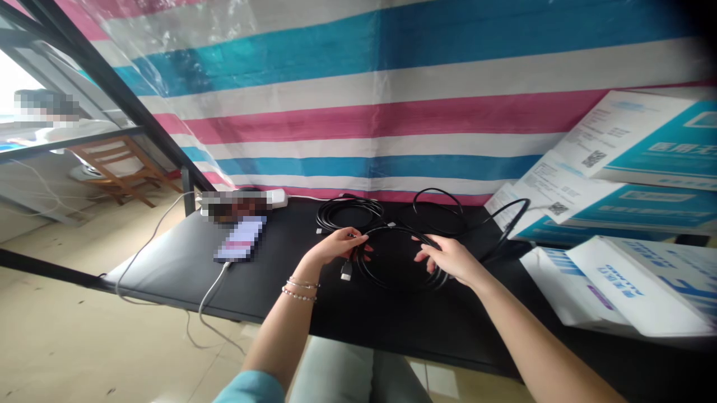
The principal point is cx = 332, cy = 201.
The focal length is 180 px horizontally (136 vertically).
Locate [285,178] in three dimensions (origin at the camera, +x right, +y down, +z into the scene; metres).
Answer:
(-0.140, -0.089, 0.520)

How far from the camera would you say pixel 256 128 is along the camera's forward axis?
389mm

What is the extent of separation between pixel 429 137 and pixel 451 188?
191 mm

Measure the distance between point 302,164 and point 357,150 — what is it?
151mm

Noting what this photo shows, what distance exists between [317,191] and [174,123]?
1.639ft

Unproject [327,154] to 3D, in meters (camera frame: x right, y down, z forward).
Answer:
(-0.011, -0.146, 0.413)

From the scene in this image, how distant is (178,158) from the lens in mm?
504

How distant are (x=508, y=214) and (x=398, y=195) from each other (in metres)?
0.231

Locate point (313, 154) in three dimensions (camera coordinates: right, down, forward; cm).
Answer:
(-4.4, -14.8, 42.0)

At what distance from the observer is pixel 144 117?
16.31 inches

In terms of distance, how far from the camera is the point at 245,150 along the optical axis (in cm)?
44.8

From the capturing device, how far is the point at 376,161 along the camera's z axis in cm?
41.2

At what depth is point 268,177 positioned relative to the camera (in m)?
0.533

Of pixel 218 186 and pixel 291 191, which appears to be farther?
pixel 218 186

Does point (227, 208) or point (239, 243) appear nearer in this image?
point (239, 243)

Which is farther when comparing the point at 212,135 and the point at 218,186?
the point at 218,186

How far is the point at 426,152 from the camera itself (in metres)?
0.375

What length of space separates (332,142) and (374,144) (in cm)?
9.2

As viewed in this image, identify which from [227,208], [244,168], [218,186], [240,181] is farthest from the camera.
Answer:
[218,186]

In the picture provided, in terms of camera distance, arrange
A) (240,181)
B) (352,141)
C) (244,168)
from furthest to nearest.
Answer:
1. (240,181)
2. (244,168)
3. (352,141)

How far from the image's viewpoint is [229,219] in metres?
0.471

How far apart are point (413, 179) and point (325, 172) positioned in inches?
9.01

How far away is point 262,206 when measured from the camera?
48.2cm
